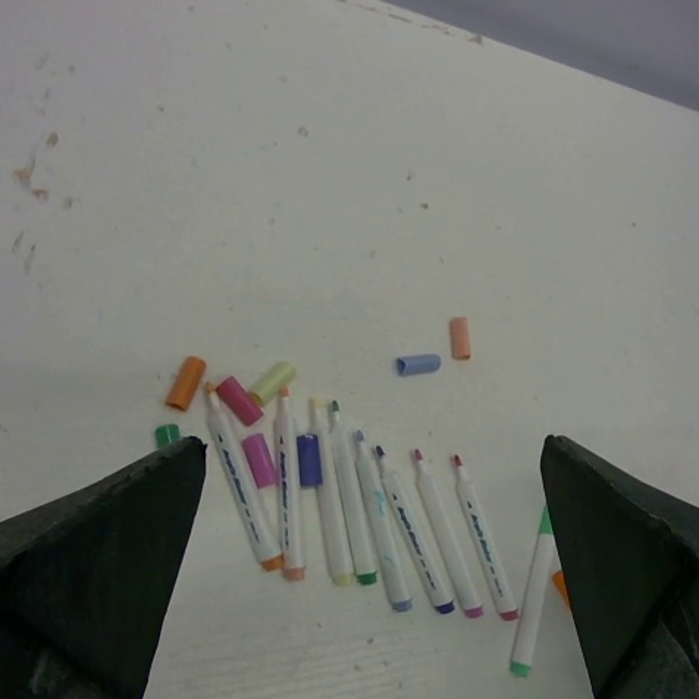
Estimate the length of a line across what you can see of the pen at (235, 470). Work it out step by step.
Physical size ≈ 10.8 cm
Edges: (205, 391), (274, 569)
Size in the image = √((274 - 205)² + (569 - 391)²) = 191 px
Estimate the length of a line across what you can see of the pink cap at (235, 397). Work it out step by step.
Physical size ≈ 3.0 cm
Edges: (222, 382), (256, 421)
Size in the image = √((256 - 222)² + (421 - 382)²) = 52 px
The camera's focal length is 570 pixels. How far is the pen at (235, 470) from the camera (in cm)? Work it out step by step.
Distance from the camera = focal length · physical size / size in the image = 570 · 10.8 / 191 = 32.2 cm
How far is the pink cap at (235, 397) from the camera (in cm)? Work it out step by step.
Distance from the camera = focal length · physical size / size in the image = 570 · 3.0 / 52 = 32.9 cm
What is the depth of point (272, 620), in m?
0.313
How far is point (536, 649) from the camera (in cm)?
38.3
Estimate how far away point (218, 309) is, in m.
0.353
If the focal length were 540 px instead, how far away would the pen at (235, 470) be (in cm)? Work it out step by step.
Distance from the camera = focal length · physical size / size in the image = 540 · 10.8 / 191 = 30.5 cm
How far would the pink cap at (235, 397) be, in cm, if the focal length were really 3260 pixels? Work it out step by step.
Distance from the camera = focal length · physical size / size in the image = 3260 · 3.0 / 52 = 188.1 cm
